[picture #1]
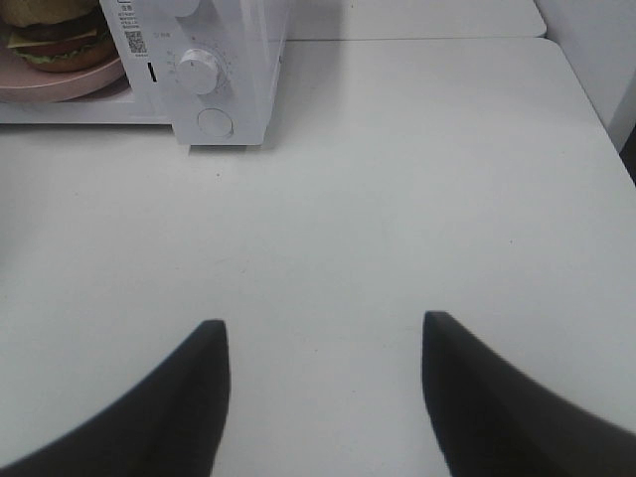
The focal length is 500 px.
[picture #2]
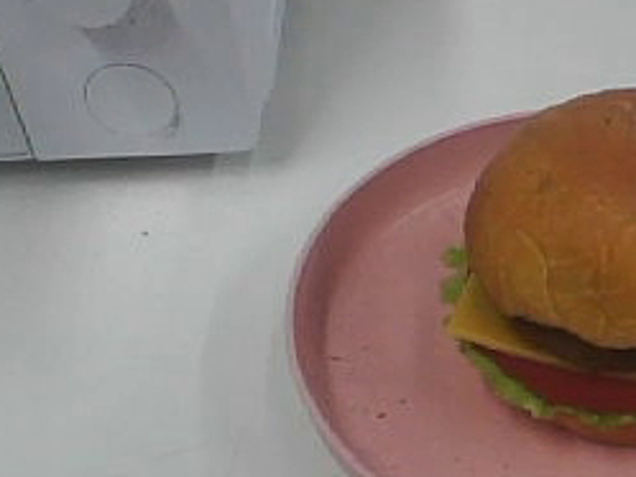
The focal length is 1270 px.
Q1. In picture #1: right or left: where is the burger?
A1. left

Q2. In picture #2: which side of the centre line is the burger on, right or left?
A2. right

